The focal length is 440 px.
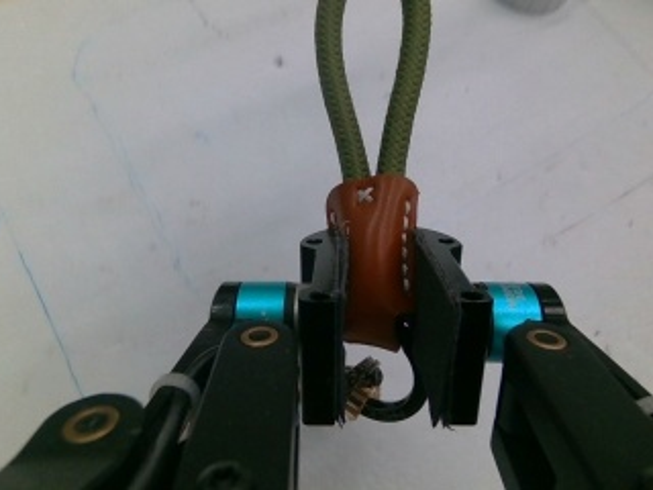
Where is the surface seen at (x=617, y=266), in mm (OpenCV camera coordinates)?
(141, 10, 210)

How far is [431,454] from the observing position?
175mm

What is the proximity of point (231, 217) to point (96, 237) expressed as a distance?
57 millimetres

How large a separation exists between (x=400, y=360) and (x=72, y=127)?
0.592 ft

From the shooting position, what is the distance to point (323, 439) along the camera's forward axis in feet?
0.567

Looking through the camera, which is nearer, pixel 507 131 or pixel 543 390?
pixel 543 390

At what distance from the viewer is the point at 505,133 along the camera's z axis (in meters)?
0.228

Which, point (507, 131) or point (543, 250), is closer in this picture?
point (543, 250)

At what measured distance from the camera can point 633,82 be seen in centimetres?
25.0

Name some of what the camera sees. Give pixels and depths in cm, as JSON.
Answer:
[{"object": "brown stitched leather sleeve", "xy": [372, 262], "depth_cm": 10.1}]

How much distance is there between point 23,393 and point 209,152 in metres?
0.122

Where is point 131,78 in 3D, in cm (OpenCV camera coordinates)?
(-9.4, -8.1, 21.5)

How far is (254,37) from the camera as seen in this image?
0.757 feet

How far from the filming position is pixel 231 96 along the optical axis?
0.715 ft

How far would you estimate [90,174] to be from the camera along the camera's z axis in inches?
7.77

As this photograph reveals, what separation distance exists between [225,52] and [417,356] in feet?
0.631

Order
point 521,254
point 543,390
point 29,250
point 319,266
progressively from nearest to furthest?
1. point 543,390
2. point 319,266
3. point 29,250
4. point 521,254

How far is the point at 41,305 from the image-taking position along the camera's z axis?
0.585 feet
